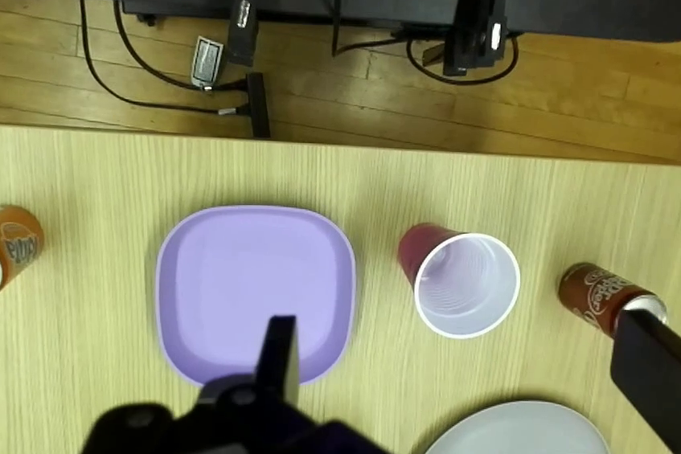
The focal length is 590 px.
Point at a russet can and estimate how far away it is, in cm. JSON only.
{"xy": [601, 292], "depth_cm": 57.4}
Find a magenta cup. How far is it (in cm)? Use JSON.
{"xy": [461, 283], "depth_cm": 56.6}
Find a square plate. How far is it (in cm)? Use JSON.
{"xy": [252, 279], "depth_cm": 57.3}
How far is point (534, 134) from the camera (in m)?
1.352
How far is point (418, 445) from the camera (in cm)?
66.6
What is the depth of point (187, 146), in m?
0.529
